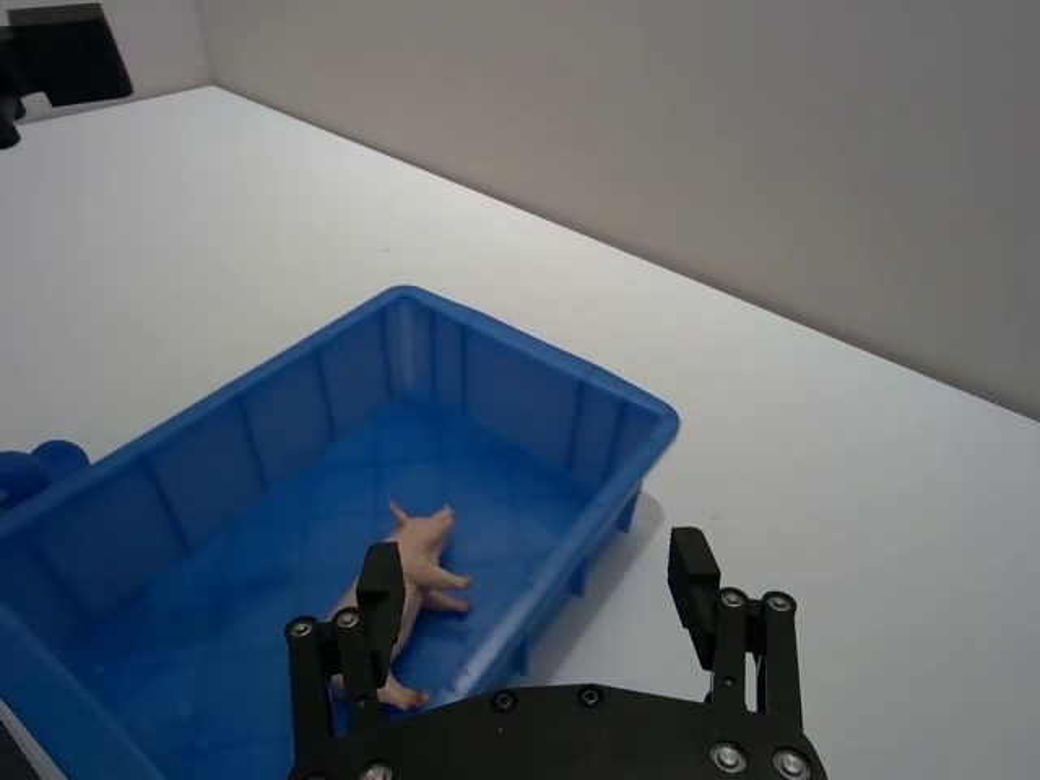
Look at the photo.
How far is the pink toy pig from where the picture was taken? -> ~0.284 m
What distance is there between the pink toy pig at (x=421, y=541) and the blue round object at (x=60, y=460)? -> ~0.190 m
